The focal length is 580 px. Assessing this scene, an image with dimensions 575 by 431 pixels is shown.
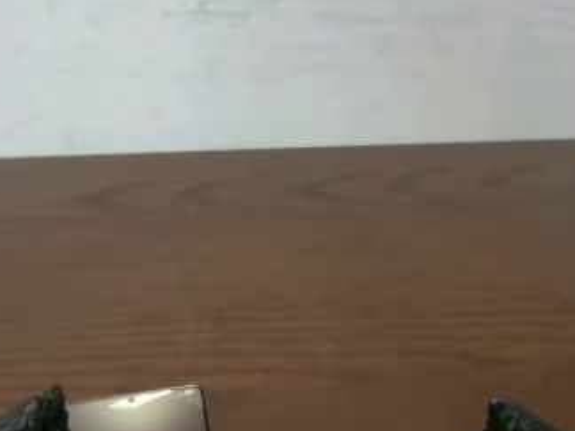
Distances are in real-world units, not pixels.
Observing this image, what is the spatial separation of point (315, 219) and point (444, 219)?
0.12 metres

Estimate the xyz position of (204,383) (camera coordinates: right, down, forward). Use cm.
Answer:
(-4.8, 9.7, 33.1)

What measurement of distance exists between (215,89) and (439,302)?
0.32 meters

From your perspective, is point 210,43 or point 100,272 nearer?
point 100,272

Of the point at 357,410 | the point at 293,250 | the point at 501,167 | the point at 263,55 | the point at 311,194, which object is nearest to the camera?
the point at 357,410

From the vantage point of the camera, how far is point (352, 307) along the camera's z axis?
40.0cm

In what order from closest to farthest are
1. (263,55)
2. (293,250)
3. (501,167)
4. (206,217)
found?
(293,250) → (206,217) → (263,55) → (501,167)

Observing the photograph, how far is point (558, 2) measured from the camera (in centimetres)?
64.5

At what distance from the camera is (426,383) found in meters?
0.34

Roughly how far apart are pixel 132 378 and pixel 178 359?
0.03m

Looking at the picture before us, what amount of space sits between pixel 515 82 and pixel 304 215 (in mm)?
347

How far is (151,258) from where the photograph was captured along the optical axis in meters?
0.44

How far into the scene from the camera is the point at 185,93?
585mm

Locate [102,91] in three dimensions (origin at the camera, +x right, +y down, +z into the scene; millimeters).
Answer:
(-181, -121, 563)

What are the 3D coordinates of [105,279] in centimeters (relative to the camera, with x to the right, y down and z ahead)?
(-12.9, 4.5, 40.8)

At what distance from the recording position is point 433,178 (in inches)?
23.53

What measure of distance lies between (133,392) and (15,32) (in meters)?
0.37

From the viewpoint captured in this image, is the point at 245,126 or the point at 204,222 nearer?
the point at 204,222

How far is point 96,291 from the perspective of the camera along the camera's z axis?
39.6 centimetres

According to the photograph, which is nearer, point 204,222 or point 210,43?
point 204,222

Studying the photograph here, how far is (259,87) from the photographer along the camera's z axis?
602 millimetres

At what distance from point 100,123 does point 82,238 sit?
0.558ft

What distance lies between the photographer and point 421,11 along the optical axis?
23.95 inches
